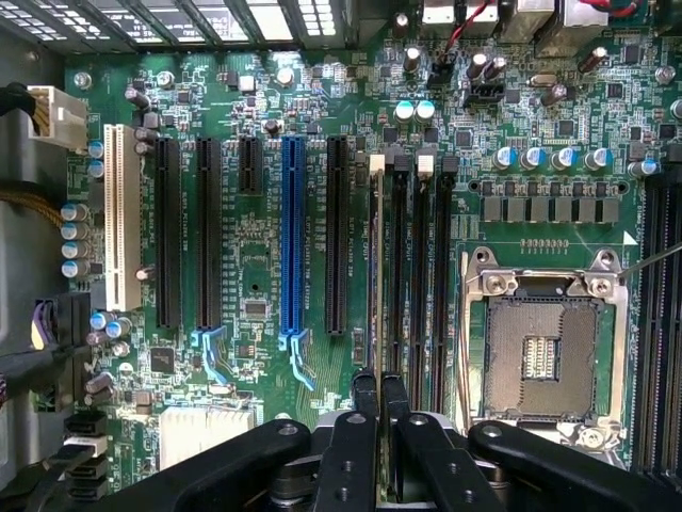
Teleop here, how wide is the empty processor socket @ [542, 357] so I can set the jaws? ~49 millimeters.
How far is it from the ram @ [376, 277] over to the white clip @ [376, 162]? ~52 millimeters.
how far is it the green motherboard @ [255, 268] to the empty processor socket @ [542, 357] ~142 millimeters.
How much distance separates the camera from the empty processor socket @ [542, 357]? ~194 millimeters.
